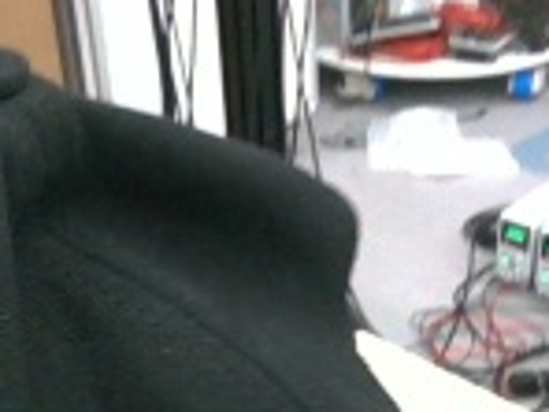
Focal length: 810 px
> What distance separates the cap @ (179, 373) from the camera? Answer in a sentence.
The cap @ (179, 373) lies at roughly 0.15 m from the camera.
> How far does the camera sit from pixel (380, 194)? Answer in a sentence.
The camera depth at pixel (380, 194) is 2.19 m.
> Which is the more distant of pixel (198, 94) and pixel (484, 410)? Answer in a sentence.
From the camera's viewpoint, the farther of pixel (198, 94) and pixel (484, 410) is pixel (198, 94).
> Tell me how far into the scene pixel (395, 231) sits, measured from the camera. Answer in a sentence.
In camera coordinates, pixel (395, 231) has a depth of 2.01 m.
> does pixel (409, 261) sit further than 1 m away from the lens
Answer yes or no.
Yes.
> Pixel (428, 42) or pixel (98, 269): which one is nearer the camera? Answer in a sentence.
The nearer to the camera, of pixel (428, 42) and pixel (98, 269), is pixel (98, 269).
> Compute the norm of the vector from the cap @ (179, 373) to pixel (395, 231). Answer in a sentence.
The vector from the cap @ (179, 373) to pixel (395, 231) has a length of 1.89 m.
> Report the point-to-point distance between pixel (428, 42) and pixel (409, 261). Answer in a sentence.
The straight-line distance between pixel (428, 42) and pixel (409, 261) is 1.19 m.
